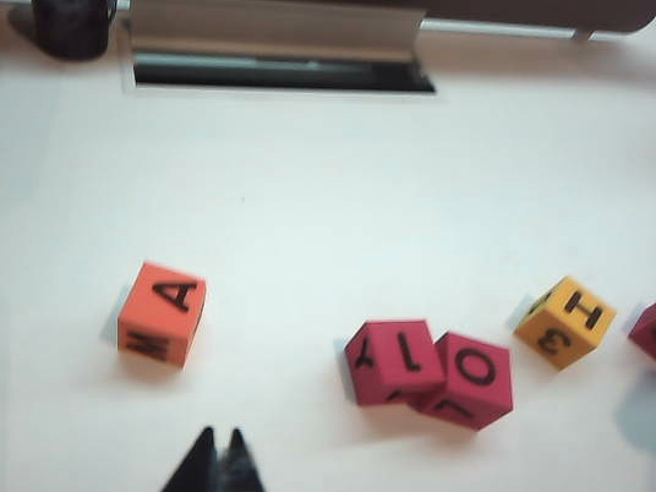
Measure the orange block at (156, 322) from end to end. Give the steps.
Physical span ≈ 6.4 cm
Endpoints: (147, 355), (173, 271)
Span in the image = √((173 - 147)² + (355 - 271)²) = 88 px
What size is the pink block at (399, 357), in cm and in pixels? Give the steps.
Physical span ≈ 6.7 cm
Endpoints: (349, 370), (435, 349)
Span in the image = √((435 - 349)² + (370 - 349)²) = 89 px
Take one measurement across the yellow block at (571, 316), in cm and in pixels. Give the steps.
Physical span ≈ 6.7 cm
Endpoints: (542, 354), (590, 292)
Span in the image = √((590 - 542)² + (354 - 292)²) = 78 px
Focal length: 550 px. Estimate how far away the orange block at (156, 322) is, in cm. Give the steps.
Depth = focal length × physical span / span in the image = 550 × 6.4 / 88 = 40.0 cm
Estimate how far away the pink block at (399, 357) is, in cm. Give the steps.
Depth = focal length × physical span / span in the image = 550 × 6.7 / 89 = 41.4 cm
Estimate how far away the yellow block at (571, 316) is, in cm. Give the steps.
Depth = focal length × physical span / span in the image = 550 × 6.7 / 78 = 47.2 cm
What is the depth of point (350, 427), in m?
0.416
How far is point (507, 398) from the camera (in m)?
0.402
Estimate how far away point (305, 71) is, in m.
0.674
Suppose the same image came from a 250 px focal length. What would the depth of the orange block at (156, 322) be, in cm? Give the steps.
Depth = focal length × physical span / span in the image = 250 × 6.4 / 88 = 18.2 cm
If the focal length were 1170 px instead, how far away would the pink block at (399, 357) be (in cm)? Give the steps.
Depth = focal length × physical span / span in the image = 1170 × 6.7 / 89 = 88.1 cm
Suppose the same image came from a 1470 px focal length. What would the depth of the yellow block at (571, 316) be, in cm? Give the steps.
Depth = focal length × physical span / span in the image = 1470 × 6.7 / 78 = 126.3 cm
